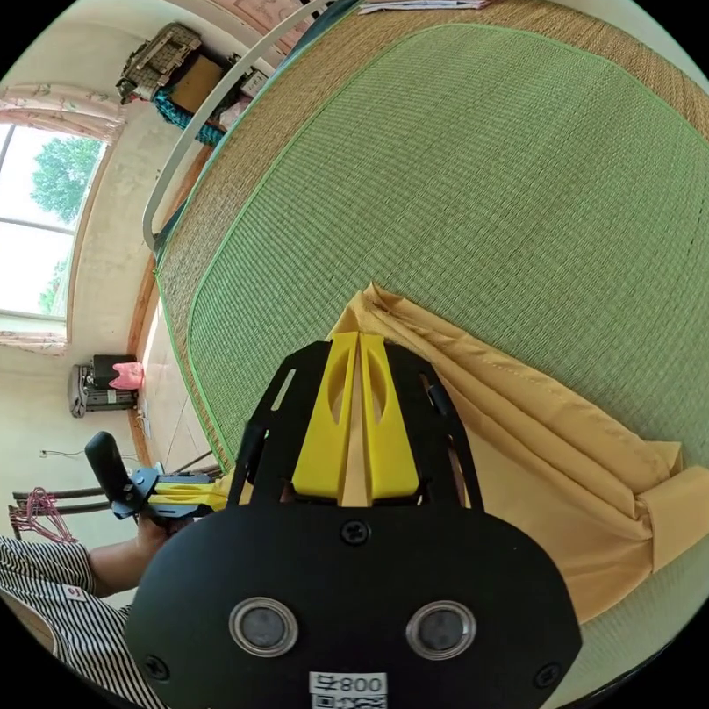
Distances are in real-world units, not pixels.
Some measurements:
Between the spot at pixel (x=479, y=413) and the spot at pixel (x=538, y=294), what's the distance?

9.1 centimetres

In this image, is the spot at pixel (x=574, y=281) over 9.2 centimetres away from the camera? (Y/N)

Y

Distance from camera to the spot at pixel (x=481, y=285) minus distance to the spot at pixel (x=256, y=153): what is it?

-16.8 centimetres

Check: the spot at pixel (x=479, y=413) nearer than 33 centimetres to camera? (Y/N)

Y

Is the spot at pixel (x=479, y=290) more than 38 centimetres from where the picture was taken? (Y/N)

N

